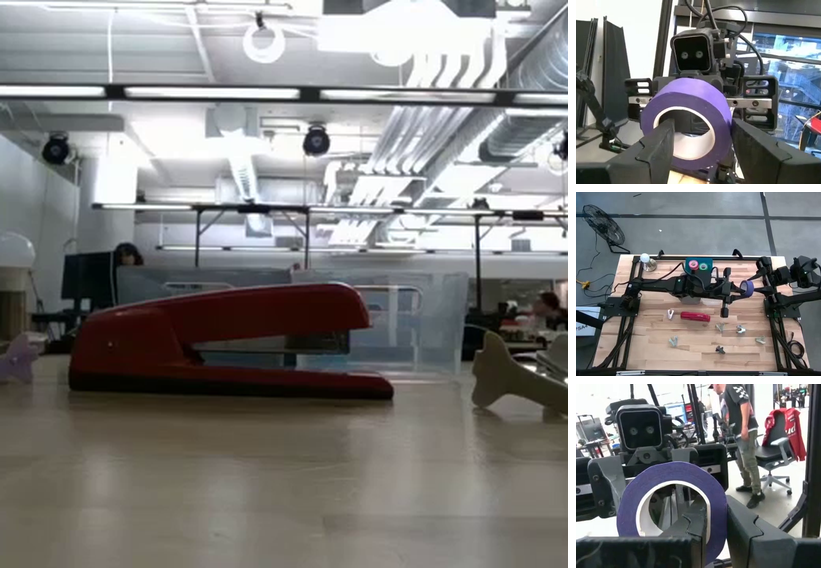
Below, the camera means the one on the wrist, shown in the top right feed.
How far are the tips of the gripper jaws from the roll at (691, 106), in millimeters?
Estimated at 15 millimeters.
